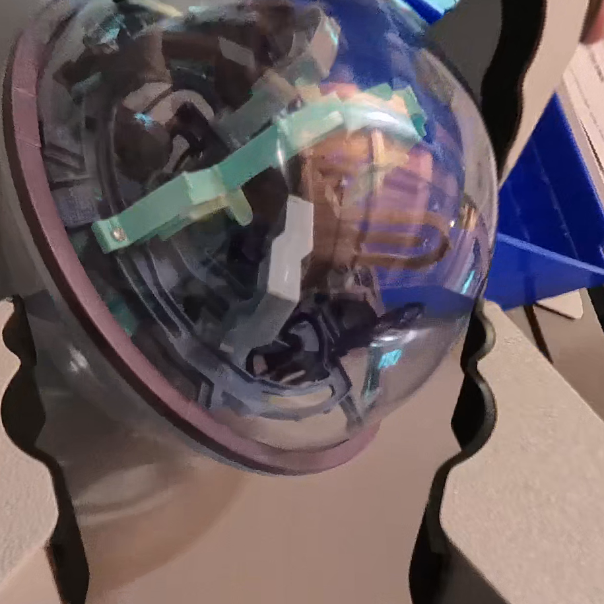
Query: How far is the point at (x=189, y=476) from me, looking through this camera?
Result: 21.8 cm
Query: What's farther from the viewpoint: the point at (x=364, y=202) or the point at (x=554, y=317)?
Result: the point at (x=554, y=317)
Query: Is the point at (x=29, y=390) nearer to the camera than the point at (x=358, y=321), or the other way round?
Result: the point at (x=29, y=390)
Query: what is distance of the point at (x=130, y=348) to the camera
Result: 10.9 cm
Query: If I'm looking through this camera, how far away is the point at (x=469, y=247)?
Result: 13.8 cm
